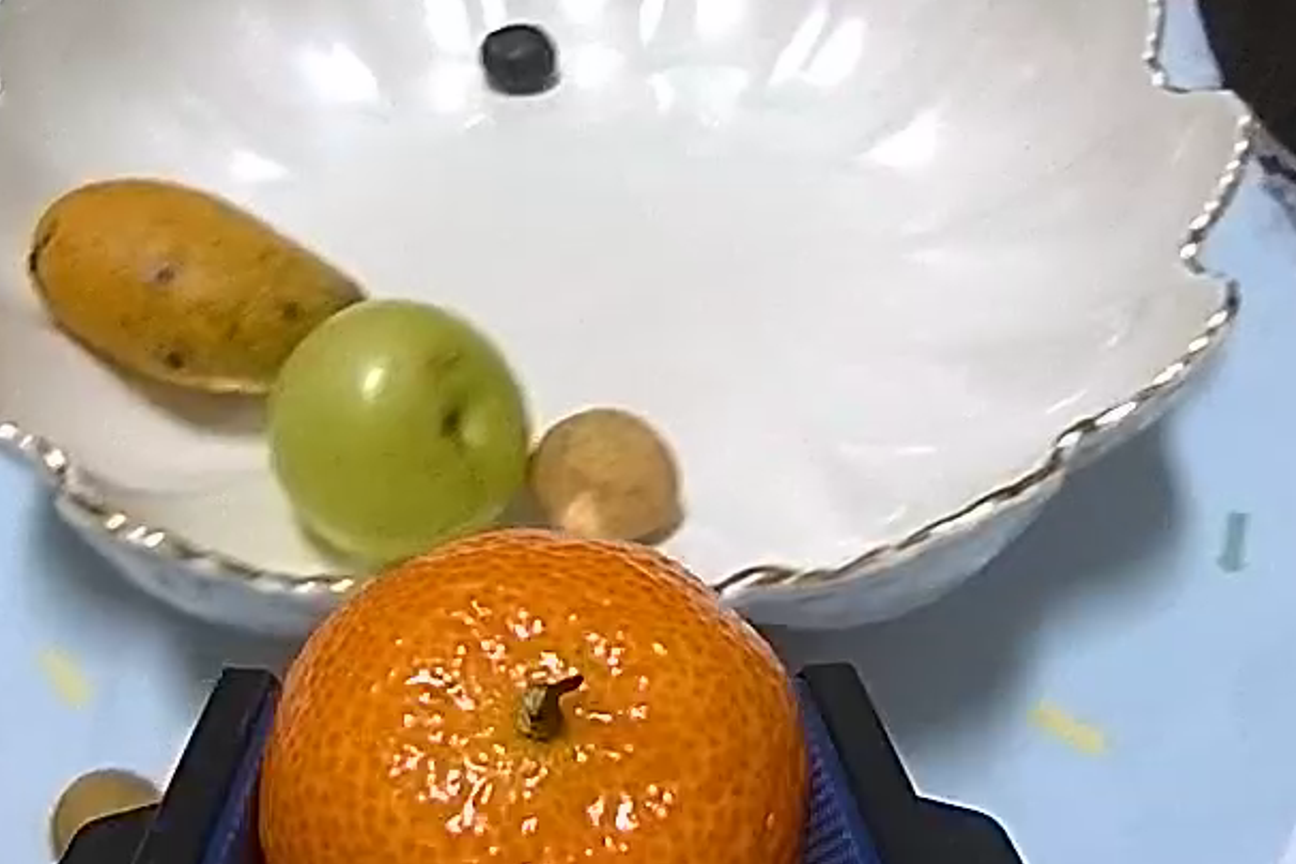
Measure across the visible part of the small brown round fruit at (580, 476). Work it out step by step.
Actual span: about 2.7 cm
Opposite edges: (529, 476), (676, 476)
Apparent span = 676 - 529 = 147 px
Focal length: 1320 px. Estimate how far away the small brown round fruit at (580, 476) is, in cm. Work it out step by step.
Depth = focal length * actual span / apparent span = 1320 * 2.7 / 147 = 24.2 cm
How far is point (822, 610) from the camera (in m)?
0.192
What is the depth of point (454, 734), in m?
0.094
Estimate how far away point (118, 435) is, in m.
0.258
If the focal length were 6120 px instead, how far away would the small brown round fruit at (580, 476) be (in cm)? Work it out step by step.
Depth = focal length * actual span / apparent span = 6120 * 2.7 / 147 = 112.4 cm
